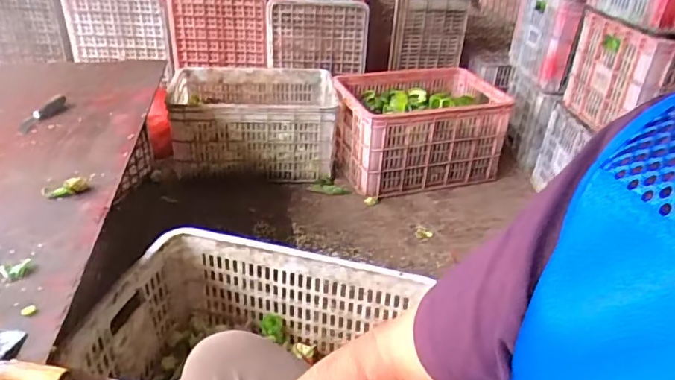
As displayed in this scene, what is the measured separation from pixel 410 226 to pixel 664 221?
1.319 m

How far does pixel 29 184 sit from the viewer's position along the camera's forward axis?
97.2 centimetres

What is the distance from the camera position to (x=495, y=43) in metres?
2.172

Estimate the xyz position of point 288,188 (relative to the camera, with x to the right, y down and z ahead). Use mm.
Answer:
(-152, -6, 1639)

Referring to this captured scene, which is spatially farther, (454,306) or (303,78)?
(303,78)

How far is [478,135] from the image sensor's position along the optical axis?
161.3 cm

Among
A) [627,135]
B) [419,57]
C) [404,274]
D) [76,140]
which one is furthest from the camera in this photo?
[419,57]

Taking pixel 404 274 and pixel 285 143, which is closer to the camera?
pixel 404 274

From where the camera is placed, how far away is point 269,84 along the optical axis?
1763mm

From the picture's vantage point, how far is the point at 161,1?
1740 millimetres

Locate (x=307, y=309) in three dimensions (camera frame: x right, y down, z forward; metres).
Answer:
(-0.057, 0.227, 0.998)

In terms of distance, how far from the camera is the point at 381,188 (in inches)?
62.34

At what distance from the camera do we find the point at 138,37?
178.9cm

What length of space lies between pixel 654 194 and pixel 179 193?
5.110 feet

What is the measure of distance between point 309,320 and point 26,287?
1.576 feet

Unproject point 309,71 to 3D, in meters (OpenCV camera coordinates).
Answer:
(-0.094, -0.395, 1.762)

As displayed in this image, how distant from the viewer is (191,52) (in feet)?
5.954

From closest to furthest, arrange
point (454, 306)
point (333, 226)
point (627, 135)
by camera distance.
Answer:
1. point (627, 135)
2. point (454, 306)
3. point (333, 226)

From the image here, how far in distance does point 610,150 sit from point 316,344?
0.856 metres

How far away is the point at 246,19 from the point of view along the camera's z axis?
1.784m

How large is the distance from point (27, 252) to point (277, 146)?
34.57 inches

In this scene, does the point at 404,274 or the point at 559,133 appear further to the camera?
the point at 559,133

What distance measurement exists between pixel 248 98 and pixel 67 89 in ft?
2.075
